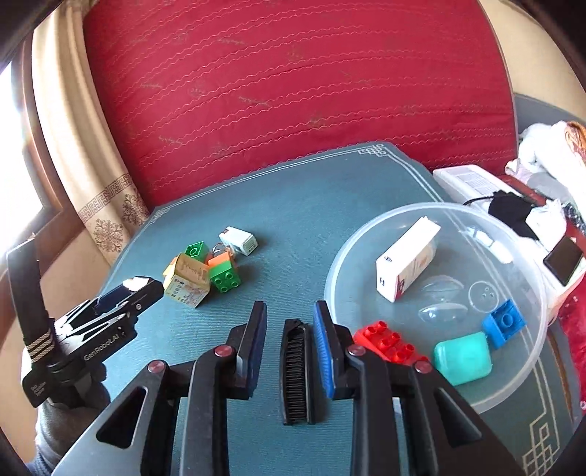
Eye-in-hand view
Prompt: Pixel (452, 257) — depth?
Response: Approx. 200 millimetres.

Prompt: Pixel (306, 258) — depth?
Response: Approx. 285 millimetres.

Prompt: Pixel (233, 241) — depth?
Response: Approx. 325 millimetres.

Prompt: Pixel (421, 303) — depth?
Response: Approx. 182 millimetres.

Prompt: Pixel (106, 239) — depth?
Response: Approx. 591 millimetres.

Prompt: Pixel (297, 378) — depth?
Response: Approx. 163 millimetres.

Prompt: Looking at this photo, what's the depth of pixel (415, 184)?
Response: Approx. 330 millimetres.

